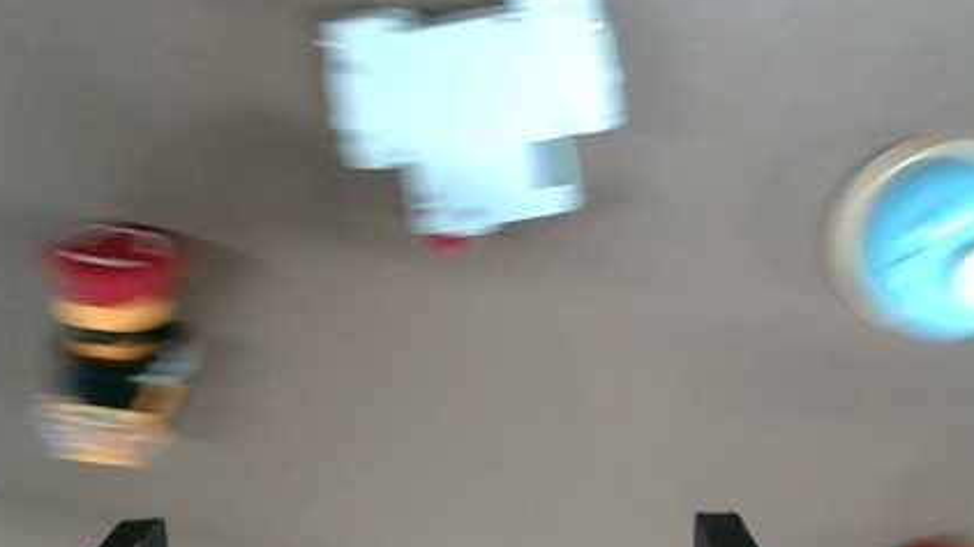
Operator: Set the gripper width for the small red cap at x=102, y=261: how wide is it?
Robot: 1.6 inches
Operator: What depth would a depth sensor at the camera report for the white circuit breaker?
Robot: 10.1 inches
